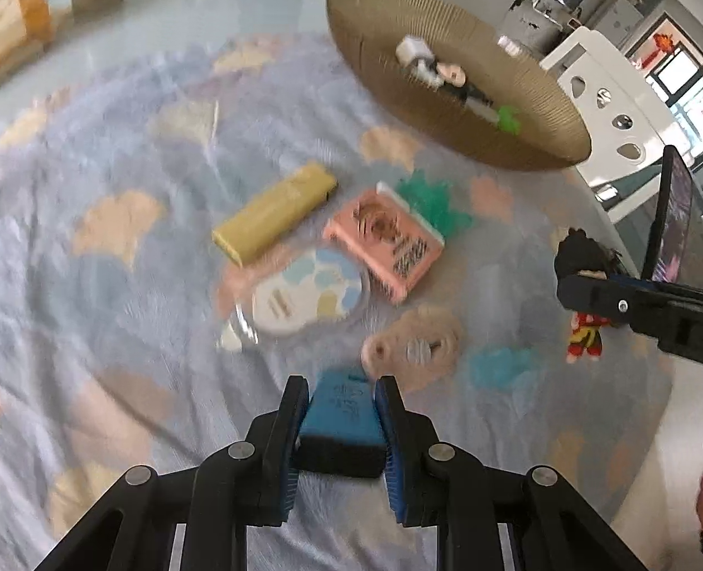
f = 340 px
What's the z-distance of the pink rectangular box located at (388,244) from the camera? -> 7.0 inches
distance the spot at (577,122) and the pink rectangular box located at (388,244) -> 10.5 inches
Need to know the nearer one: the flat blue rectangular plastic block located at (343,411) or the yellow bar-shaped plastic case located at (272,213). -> The flat blue rectangular plastic block
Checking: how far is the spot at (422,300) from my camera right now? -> 7.7 inches
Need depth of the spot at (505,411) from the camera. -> 7.3 inches
